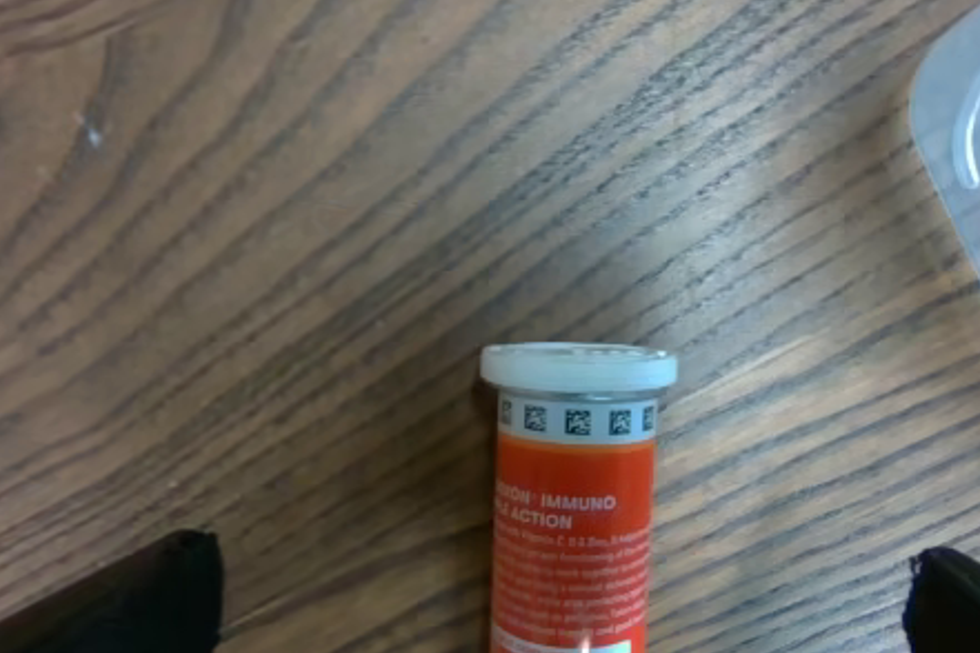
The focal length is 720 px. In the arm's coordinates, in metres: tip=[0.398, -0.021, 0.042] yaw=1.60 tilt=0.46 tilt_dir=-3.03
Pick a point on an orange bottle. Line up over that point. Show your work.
Orange bottle: at (583, 389)
Going straight down, the gripper lands at: (561, 527)
Offset right in the picture ~ 0.003 m
Offset up in the picture ~ 0.023 m
Picture right, in the arm's axes = (cos(yaw), sin(yaw)) = (cos(1.60), sin(1.60)) = (-0.029, 1.000)
Picture up, in the arm's axes = (-sin(yaw), cos(yaw)) = (-1.000, -0.029)
Move = offset right * picture right + offset up * picture up = 0.003 * (-0.029, 1.000) + 0.023 * (-1.000, -0.029) = (-0.023, 0.002) m
Target = tip + move = (0.398, -0.021) + (-0.023, 0.002) = (0.375, -0.019) m
Length of the move = sqrt((-0.023)**2 + 0.002**2) = 0.023 m
Lined up to begin with (within 0.02 m)? 0.023 >= 0.02, so no
